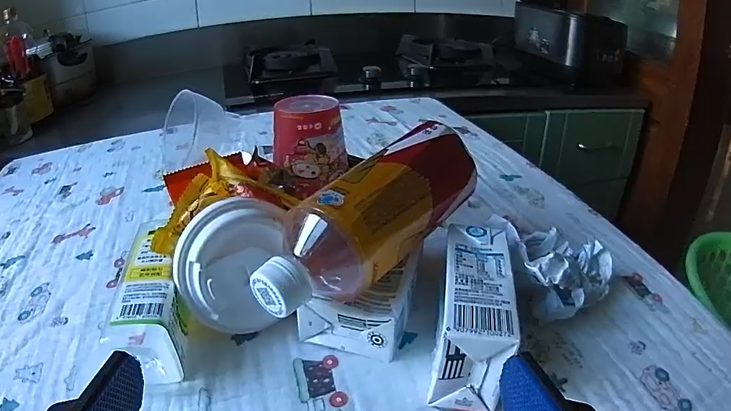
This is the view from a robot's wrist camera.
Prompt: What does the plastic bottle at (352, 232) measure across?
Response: ~6 centimetres

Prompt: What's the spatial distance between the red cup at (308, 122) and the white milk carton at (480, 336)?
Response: ~22 centimetres

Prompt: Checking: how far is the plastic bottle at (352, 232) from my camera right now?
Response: ~24 centimetres

